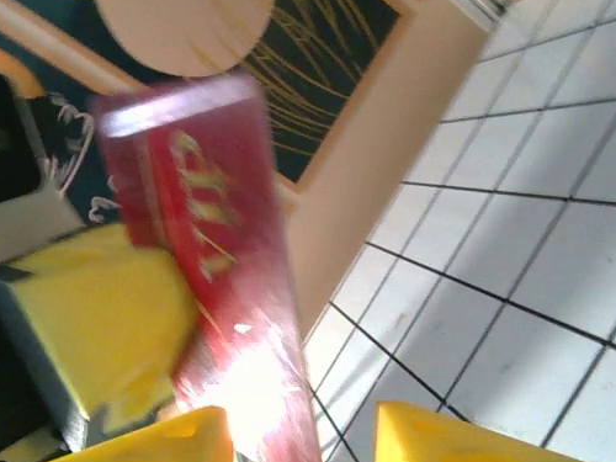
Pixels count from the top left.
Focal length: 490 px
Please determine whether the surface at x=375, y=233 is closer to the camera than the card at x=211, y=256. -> no
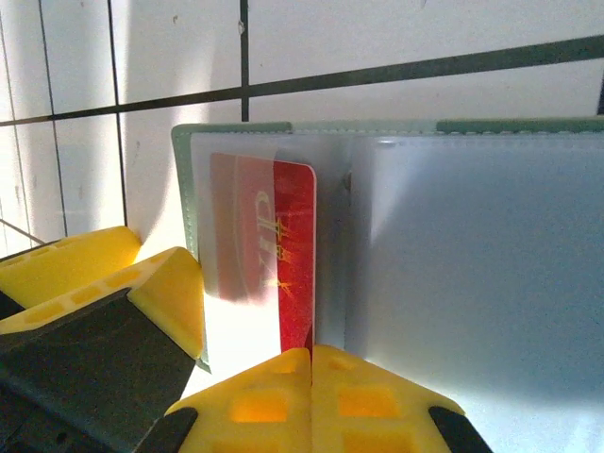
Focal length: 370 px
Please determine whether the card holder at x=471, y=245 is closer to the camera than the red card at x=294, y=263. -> yes
